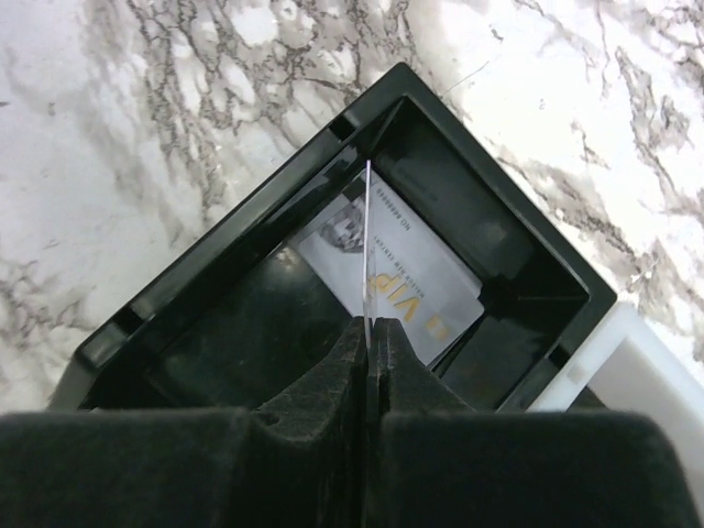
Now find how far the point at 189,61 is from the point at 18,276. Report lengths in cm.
Around 12.3cm
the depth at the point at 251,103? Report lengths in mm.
Around 236mm
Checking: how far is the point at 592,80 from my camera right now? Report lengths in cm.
Around 26.5cm
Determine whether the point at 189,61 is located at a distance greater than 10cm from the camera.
Yes
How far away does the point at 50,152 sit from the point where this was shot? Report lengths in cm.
Around 22.3cm
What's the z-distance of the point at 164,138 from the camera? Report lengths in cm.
Around 23.0cm
